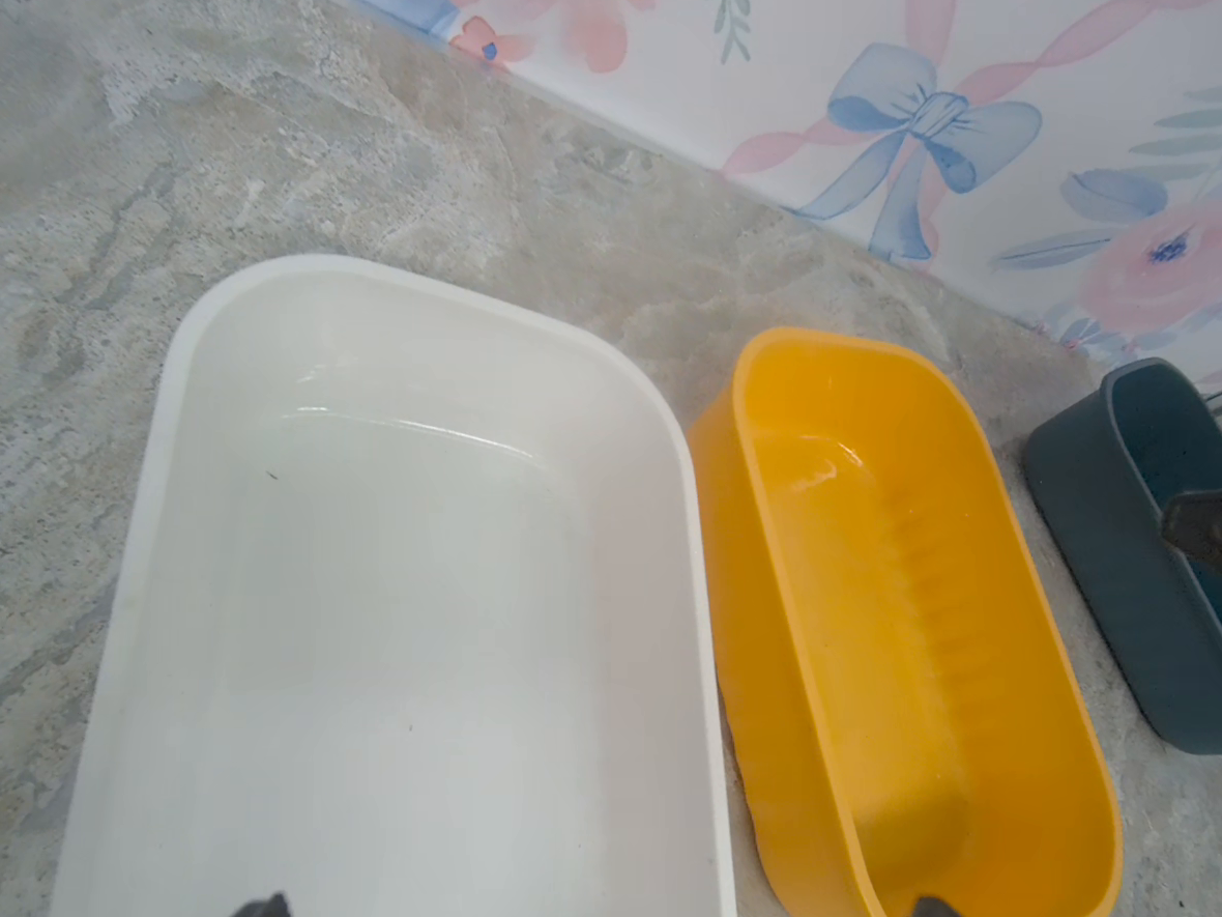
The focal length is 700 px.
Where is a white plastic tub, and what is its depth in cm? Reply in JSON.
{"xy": [407, 725], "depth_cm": 23.6}
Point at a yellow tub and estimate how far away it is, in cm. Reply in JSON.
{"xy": [918, 751], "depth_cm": 33.9}
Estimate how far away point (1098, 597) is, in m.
0.448
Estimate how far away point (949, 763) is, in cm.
34.6
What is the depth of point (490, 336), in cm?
24.1
